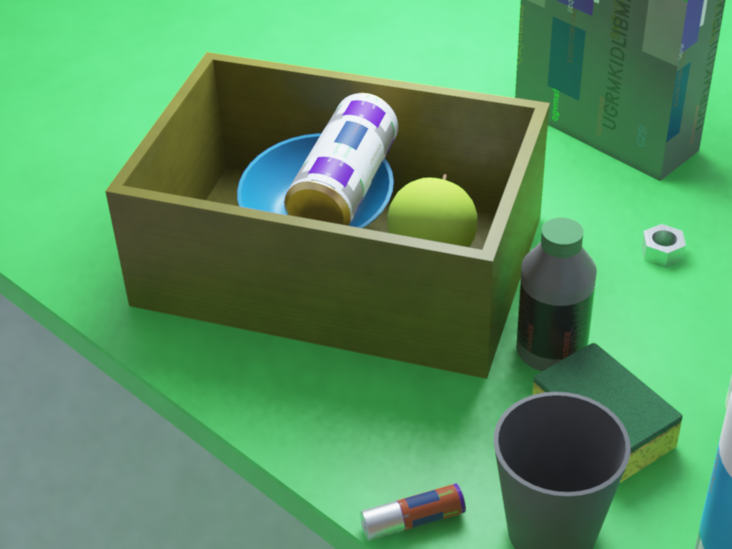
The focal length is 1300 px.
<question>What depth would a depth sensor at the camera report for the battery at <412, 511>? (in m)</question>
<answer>Around 0.880 m.</answer>
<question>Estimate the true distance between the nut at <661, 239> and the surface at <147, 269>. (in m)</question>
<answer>Around 0.428 m.</answer>
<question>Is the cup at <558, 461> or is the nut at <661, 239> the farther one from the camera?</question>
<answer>The nut, it's more distant.</answer>
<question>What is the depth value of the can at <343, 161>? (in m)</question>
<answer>The can at <343, 161> sits about 0.988 m away.</answer>
